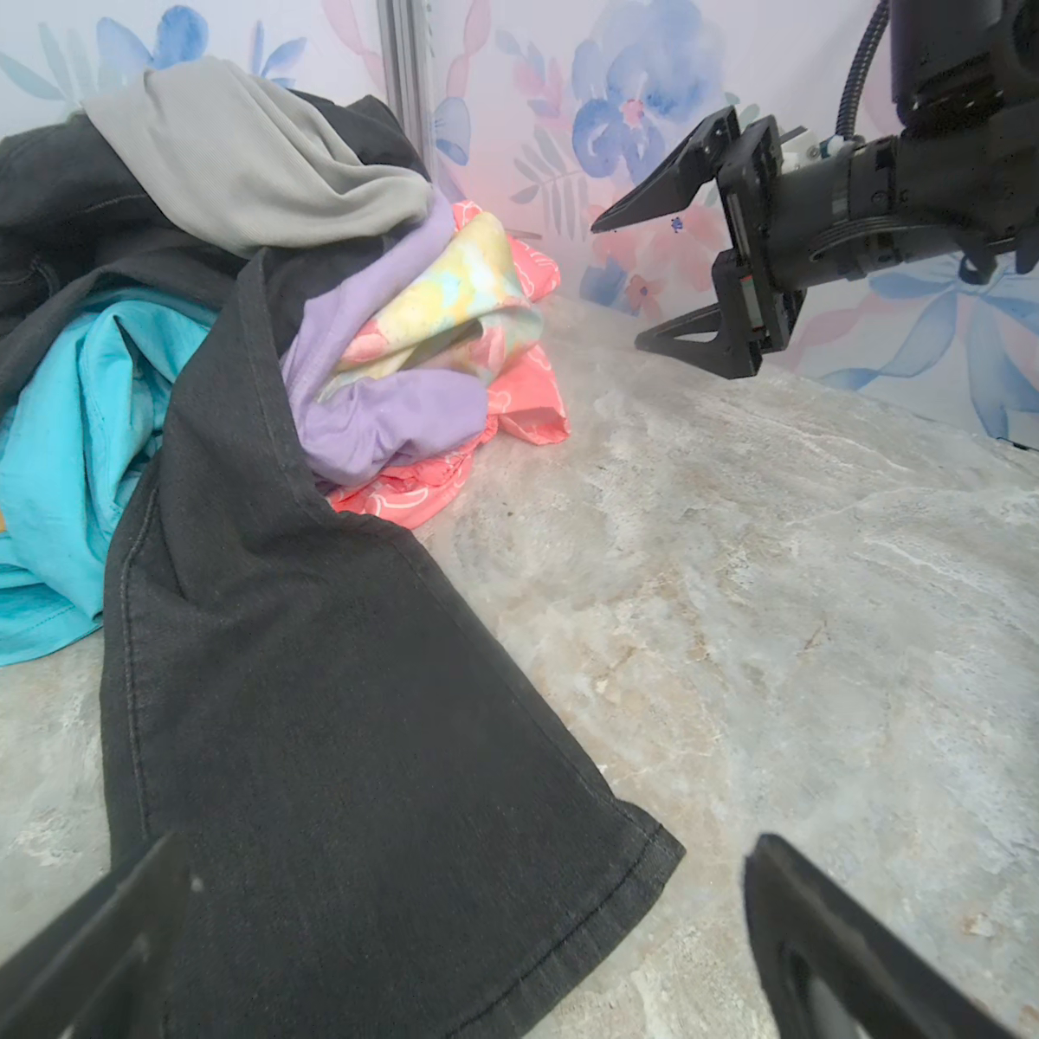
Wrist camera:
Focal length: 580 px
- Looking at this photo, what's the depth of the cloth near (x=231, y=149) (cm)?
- Roughly 31.5 cm from the viewpoint.
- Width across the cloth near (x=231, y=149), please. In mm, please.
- Around 92 mm, I'd say.
